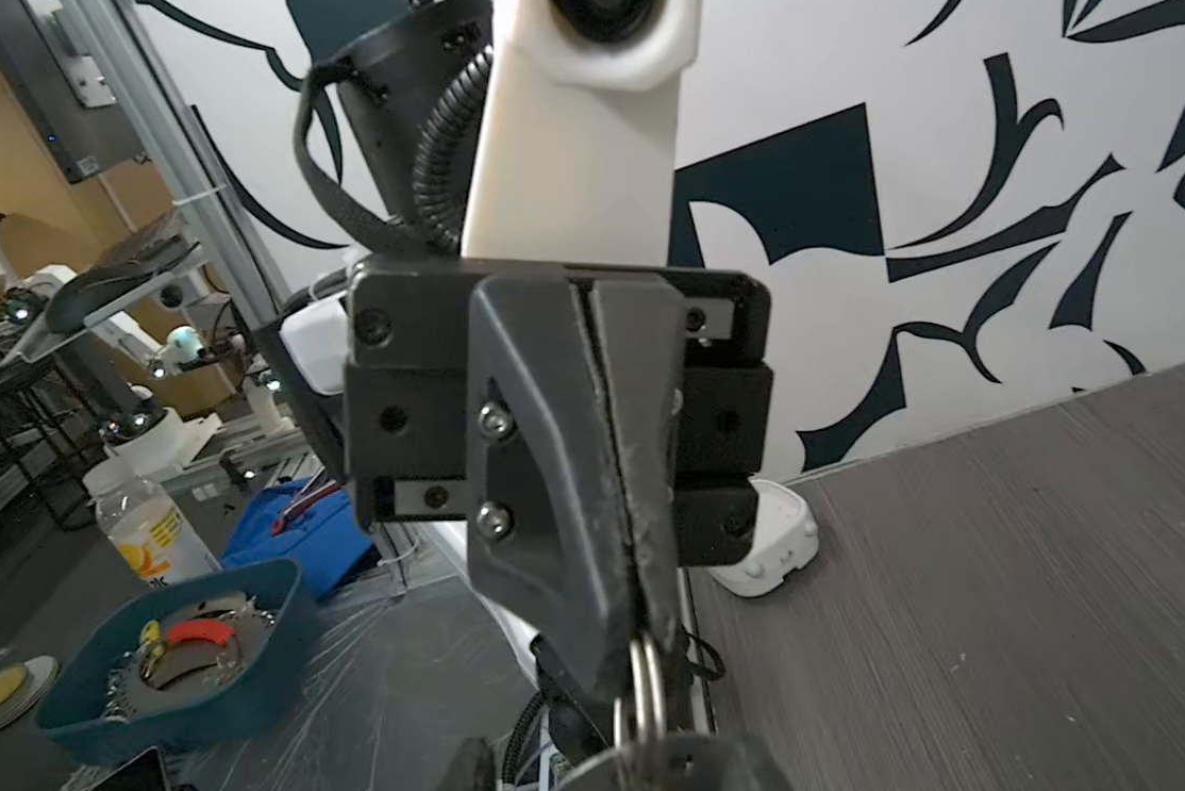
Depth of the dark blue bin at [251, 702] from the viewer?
62.0 centimeters
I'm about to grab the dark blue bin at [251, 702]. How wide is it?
24.9 centimeters
